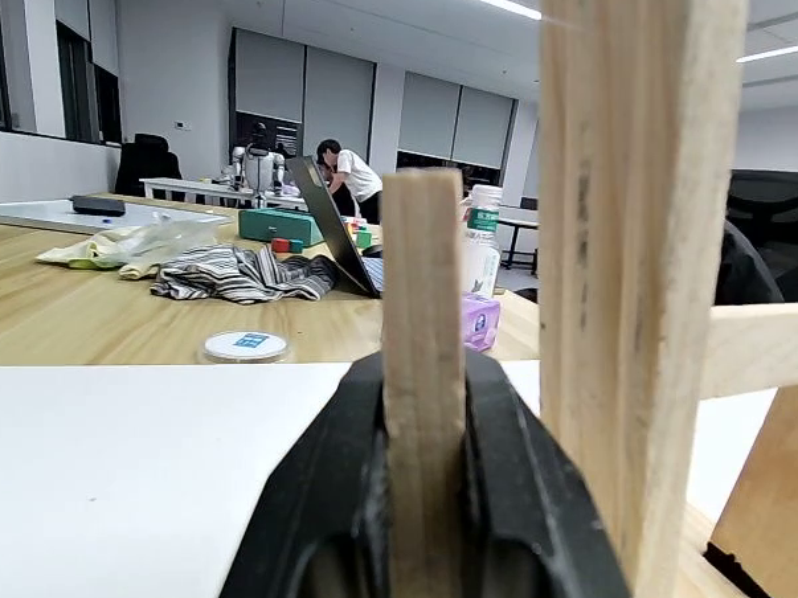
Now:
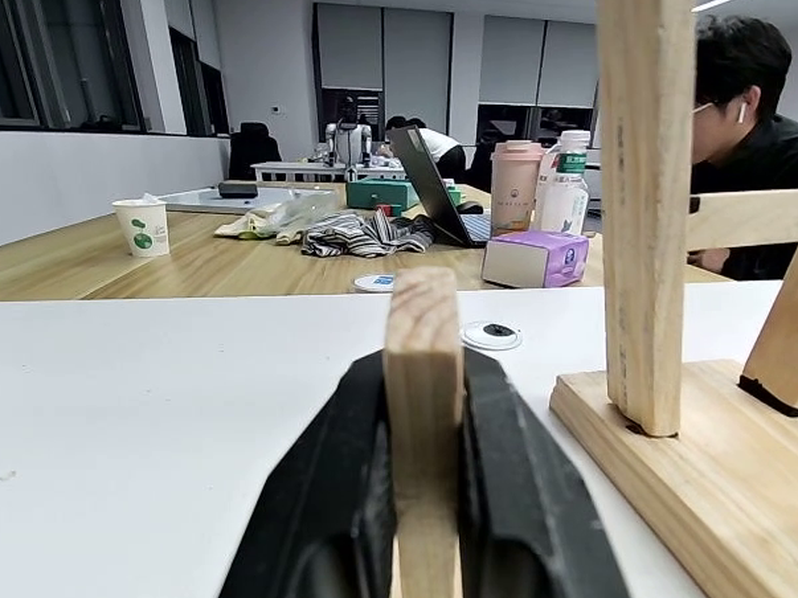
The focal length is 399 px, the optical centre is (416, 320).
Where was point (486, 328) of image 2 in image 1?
hidden
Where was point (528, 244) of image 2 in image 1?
hidden
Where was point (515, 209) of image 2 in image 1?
hidden
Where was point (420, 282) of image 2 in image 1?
moved
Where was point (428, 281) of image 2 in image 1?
moved
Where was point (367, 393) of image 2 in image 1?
on the gripper
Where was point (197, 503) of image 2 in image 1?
out of view
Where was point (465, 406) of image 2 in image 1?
on the gripper
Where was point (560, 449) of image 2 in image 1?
on the gripper
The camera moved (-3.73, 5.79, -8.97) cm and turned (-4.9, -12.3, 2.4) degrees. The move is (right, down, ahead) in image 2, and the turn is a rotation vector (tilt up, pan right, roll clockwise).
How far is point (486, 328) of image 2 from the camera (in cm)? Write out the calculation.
Same point in image 1: hidden, so can't triangulate
Depth by eye ≈ 33.4 cm
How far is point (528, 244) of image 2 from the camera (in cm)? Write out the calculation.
Same point in image 1: hidden, so can't triangulate
Depth by eye ≈ 48.6 cm
